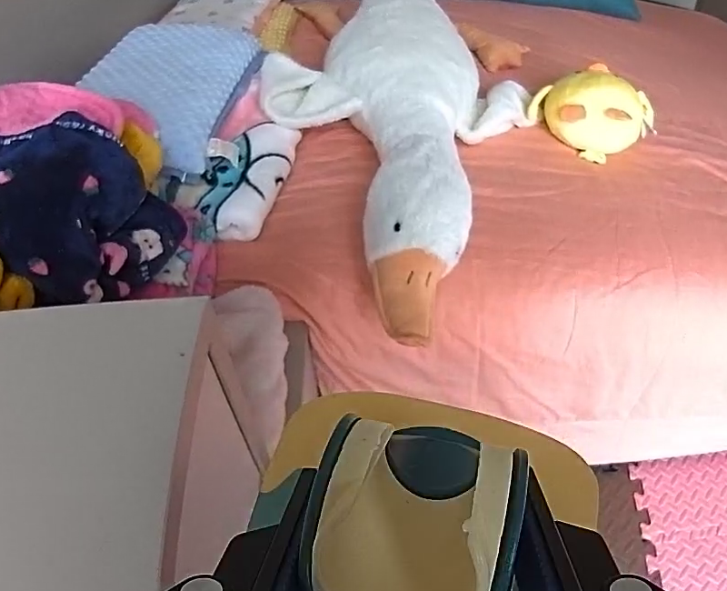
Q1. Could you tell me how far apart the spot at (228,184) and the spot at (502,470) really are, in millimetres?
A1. 696 mm

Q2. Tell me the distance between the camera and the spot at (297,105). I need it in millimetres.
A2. 875 mm

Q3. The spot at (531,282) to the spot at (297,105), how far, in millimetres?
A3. 466 mm

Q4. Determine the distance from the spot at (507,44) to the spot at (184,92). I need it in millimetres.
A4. 724 mm

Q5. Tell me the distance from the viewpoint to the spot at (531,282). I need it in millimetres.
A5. 711 mm

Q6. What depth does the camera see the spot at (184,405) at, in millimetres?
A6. 255 mm

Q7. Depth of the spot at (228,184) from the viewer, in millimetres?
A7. 737 mm

